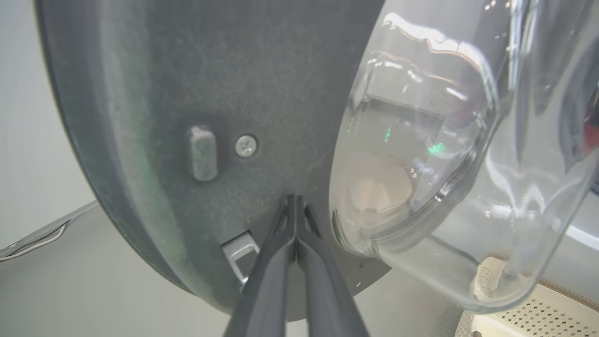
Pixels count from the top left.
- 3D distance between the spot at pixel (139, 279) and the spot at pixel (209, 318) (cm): 20
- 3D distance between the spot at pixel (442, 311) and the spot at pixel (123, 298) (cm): 68
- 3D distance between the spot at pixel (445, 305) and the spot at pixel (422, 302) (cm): 5
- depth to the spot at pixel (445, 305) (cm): 48
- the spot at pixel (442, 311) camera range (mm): 467
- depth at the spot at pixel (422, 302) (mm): 484
